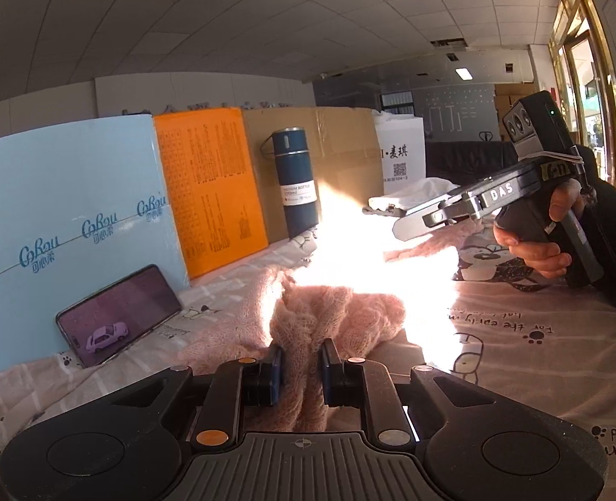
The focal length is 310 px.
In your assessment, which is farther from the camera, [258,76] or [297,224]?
[258,76]

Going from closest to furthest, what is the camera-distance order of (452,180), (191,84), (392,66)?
1. (452,180)
2. (191,84)
3. (392,66)

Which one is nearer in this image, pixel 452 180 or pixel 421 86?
pixel 452 180

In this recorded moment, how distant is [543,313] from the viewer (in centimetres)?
21.5

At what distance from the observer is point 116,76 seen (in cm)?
305.6

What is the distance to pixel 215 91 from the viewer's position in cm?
433.8

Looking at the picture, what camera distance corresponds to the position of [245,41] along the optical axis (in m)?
3.374

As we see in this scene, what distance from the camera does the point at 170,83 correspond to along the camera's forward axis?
146.48 inches

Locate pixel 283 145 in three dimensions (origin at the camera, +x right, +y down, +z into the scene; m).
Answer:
(-0.045, -0.191, 0.540)

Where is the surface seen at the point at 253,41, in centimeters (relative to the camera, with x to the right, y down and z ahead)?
(-70.1, -279.3, 340.9)

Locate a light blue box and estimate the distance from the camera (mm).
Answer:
(61,201), 263 mm

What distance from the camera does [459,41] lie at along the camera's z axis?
3660 mm

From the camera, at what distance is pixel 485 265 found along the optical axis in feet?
1.101

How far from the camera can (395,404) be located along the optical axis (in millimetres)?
73

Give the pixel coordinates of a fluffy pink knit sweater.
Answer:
(337, 313)

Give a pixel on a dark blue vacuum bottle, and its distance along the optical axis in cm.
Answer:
[295, 184], 56.3 cm

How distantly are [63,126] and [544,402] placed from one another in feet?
1.663

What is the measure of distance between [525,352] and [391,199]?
22.50 inches

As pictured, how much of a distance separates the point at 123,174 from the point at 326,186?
46.4cm

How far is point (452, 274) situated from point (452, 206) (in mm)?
157

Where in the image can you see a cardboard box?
[337,150]

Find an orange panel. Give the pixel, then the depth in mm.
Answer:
[211, 184], 515 mm

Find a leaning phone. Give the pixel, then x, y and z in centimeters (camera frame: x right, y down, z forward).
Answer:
(115, 313), at (-22.4, 7.0, 30.7)
